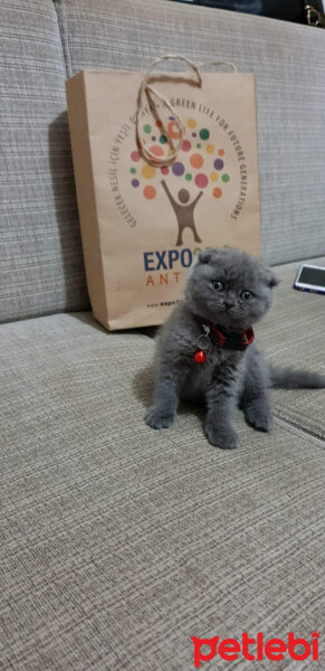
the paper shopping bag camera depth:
88.5 centimeters.
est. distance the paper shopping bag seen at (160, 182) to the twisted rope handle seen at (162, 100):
11.0 centimeters.
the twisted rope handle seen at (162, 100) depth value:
86.3 centimeters.
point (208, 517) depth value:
56.6 centimeters.
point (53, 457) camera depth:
62.8 centimeters.
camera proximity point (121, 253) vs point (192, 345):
Point (192, 345).
